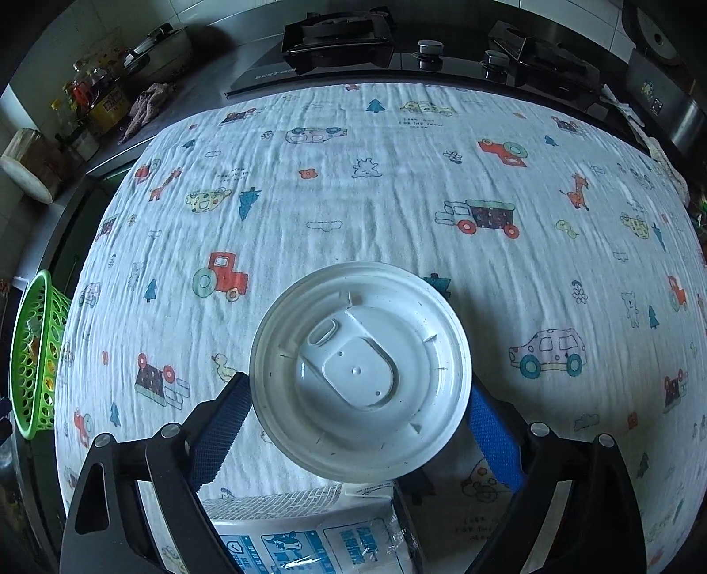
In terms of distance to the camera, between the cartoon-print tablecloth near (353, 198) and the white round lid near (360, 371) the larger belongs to the cartoon-print tablecloth.
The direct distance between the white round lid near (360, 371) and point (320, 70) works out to forty centimetres.
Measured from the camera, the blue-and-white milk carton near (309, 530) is seven centimetres away.
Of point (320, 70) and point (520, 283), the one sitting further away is point (320, 70).
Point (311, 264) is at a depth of fifteen centimetres.
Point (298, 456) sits ten centimetres from the camera.
